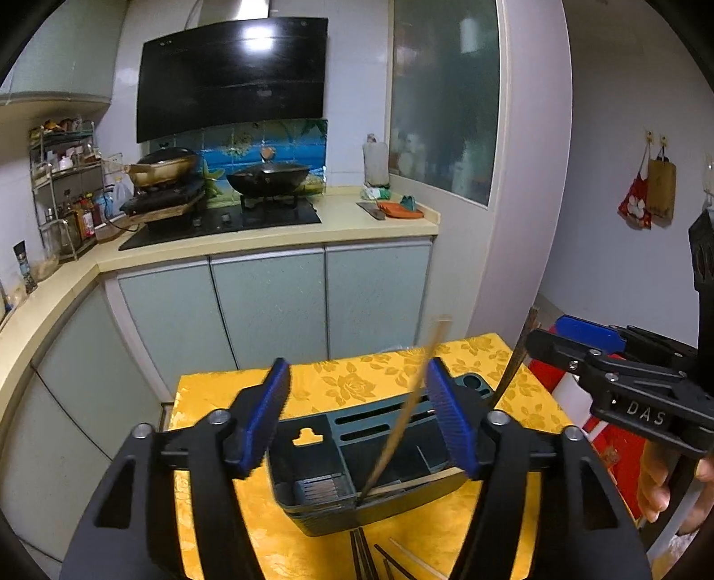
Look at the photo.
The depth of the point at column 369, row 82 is 1068 mm.
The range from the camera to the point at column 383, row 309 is 1033 mm.
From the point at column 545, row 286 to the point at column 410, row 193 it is 1610 mm.
